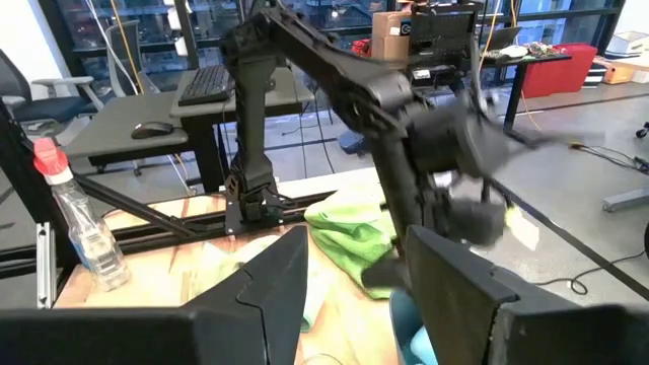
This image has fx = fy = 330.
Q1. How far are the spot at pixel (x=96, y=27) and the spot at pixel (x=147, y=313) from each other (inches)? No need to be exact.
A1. 160 in.

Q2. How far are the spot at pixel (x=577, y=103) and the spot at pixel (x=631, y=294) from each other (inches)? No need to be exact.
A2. 118 in.

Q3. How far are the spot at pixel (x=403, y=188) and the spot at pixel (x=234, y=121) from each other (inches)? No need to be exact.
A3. 33 in.

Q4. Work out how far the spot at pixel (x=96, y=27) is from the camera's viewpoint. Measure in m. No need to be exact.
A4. 3.09 m.

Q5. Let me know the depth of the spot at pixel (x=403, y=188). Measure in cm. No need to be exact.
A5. 33 cm.

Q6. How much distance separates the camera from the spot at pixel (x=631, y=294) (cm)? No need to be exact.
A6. 157 cm.

